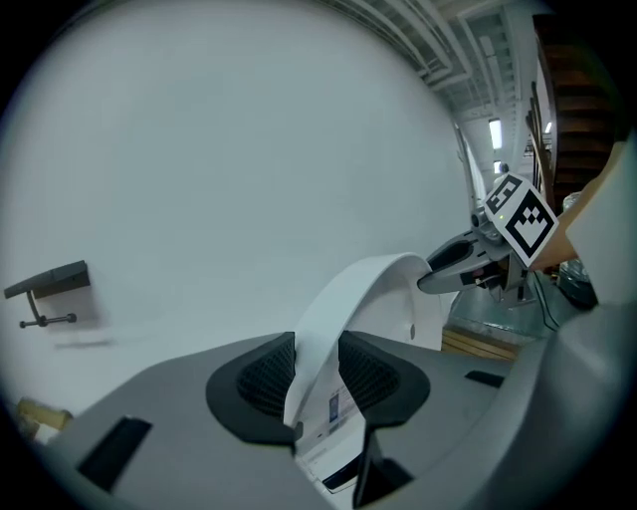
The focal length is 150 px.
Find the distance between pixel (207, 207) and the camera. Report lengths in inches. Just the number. 9.1
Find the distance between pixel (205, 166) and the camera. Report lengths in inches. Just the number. 8.6
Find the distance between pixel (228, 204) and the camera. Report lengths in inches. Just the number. 9.8
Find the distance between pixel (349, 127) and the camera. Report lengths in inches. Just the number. 14.5
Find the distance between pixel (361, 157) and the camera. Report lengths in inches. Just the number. 15.6
